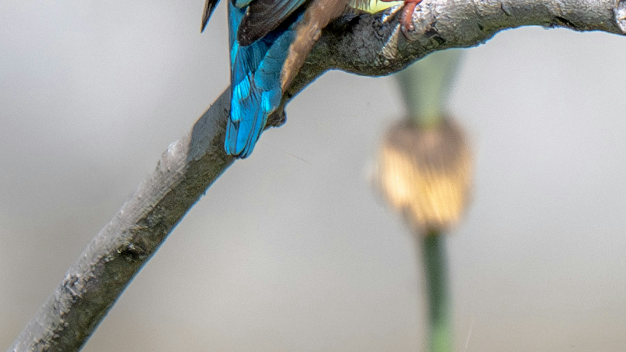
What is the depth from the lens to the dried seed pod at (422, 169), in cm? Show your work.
Opposite edges: (443, 116), (443, 232)
Actual size across the line of sight: about 2.6 cm
Size in the image = 232 - 116 = 116 px
Focal length: about 24880 px
Depth = focal length * actual size / size in the image = 24880 * 2.6 / 116 = 557.7 cm
